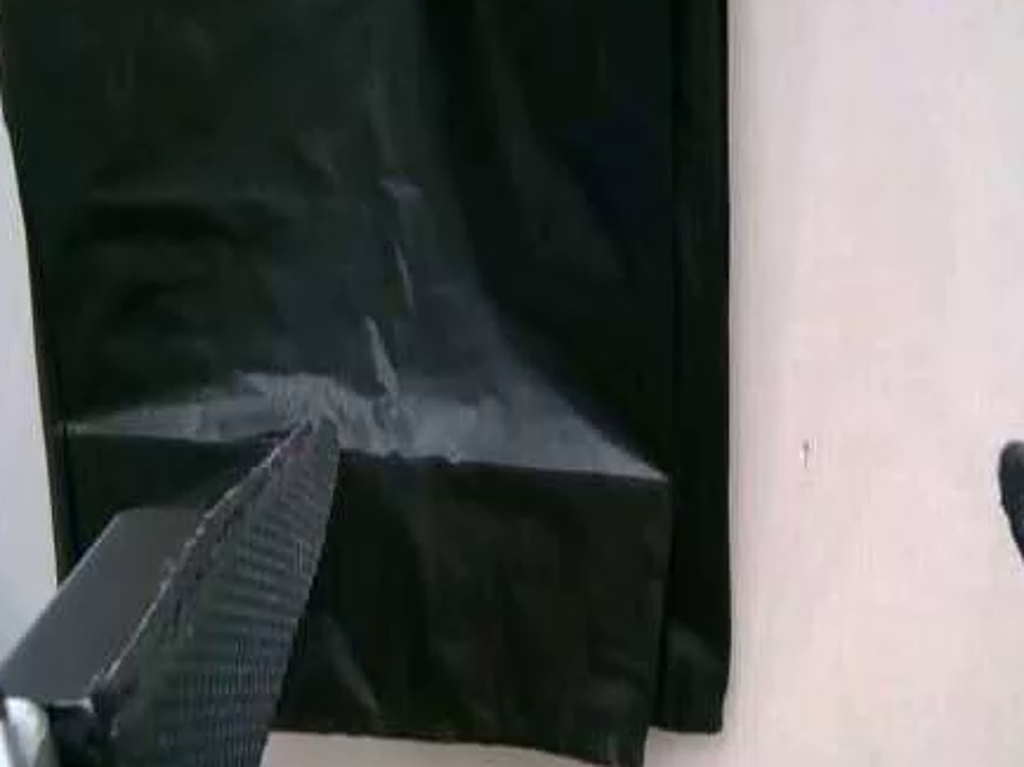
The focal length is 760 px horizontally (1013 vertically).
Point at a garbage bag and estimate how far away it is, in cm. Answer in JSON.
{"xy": [371, 133], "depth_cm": 36.8}
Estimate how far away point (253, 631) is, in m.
0.085
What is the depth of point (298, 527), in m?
0.098
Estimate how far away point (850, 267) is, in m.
0.371
